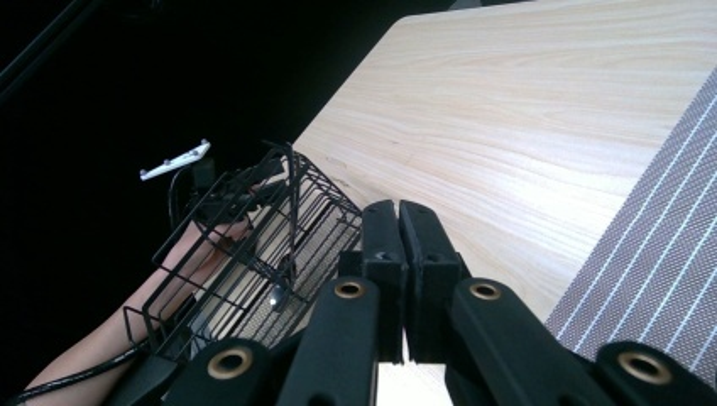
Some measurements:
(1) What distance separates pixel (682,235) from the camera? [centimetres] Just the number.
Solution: 24.5
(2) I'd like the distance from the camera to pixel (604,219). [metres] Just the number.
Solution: 0.280
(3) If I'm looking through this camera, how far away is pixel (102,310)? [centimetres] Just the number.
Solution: 113.4
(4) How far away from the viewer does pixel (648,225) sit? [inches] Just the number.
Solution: 10.2
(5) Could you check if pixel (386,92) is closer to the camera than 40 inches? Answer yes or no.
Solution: Yes
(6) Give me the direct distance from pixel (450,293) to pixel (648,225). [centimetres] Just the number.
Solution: 26.2
